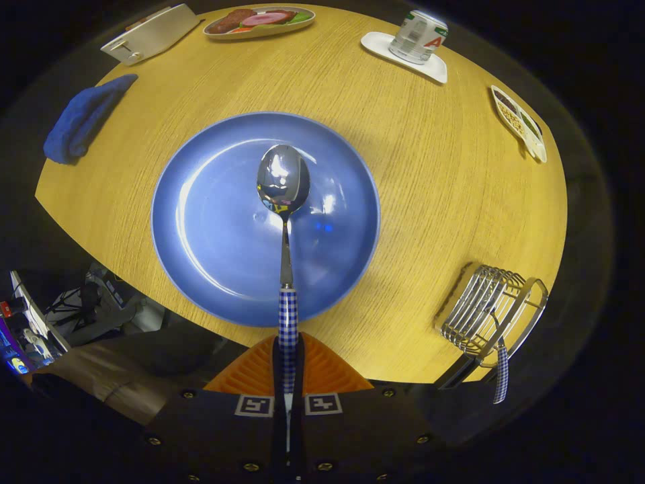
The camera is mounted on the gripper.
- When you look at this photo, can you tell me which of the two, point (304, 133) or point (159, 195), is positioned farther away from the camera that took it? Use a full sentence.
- Of point (304, 133) and point (159, 195), the one farther from the camera is point (304, 133).
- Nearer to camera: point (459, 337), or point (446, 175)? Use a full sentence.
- Comparing point (459, 337) and point (446, 175), the smaller distance from the camera belongs to point (459, 337).
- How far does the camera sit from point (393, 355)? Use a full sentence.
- The depth of point (393, 355) is 21.8 cm.
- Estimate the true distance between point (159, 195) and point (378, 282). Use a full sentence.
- Between point (159, 195) and point (378, 282), the distance is 22.3 cm.
